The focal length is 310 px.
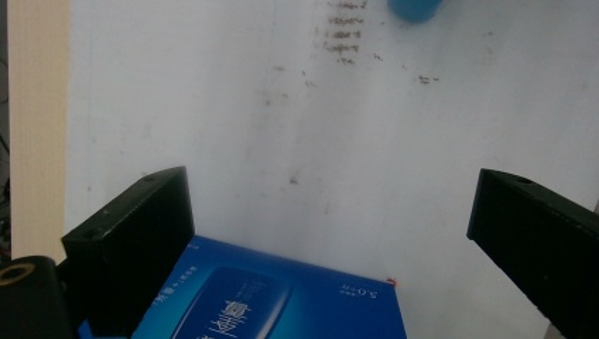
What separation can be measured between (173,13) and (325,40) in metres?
0.14

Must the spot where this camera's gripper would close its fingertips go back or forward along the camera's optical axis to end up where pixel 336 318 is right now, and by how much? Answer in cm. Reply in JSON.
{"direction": "forward", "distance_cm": 11.3}

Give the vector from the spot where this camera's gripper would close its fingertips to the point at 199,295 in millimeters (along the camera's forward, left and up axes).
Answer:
(109, 82, -84)

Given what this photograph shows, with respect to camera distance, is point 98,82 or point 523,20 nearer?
point 523,20

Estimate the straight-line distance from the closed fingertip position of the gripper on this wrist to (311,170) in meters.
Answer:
0.17

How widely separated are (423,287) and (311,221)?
12.2 cm

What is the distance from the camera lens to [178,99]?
29.3cm

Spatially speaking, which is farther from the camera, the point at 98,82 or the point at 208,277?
the point at 98,82

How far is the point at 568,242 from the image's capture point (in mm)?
65

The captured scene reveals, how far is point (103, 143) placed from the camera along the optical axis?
0.31 m

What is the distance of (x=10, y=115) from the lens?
34.9 centimetres

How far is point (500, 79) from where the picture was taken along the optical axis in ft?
0.82

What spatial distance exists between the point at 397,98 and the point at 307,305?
18.5 cm

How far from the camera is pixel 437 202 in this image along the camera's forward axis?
273 mm

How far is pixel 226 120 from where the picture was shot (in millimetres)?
289

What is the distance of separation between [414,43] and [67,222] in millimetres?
399

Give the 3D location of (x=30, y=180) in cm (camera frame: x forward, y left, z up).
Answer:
(35.9, 31.8, -1.2)

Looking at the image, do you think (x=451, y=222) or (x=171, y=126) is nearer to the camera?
(x=451, y=222)

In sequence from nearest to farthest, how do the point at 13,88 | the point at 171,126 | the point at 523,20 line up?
the point at 523,20
the point at 171,126
the point at 13,88

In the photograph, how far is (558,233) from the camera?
0.07 metres

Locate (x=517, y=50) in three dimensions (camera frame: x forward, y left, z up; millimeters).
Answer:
(244, -175, 96)

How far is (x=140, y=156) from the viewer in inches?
12.17

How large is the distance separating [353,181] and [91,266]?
0.24m

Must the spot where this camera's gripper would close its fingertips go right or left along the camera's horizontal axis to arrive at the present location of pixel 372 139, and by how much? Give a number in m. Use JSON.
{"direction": "right", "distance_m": 0.054}

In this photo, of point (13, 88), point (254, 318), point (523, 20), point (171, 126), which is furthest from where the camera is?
point (13, 88)

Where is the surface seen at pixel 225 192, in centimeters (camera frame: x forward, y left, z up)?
(30.1, 7.3, -2.3)

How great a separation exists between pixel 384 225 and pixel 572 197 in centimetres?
15.6
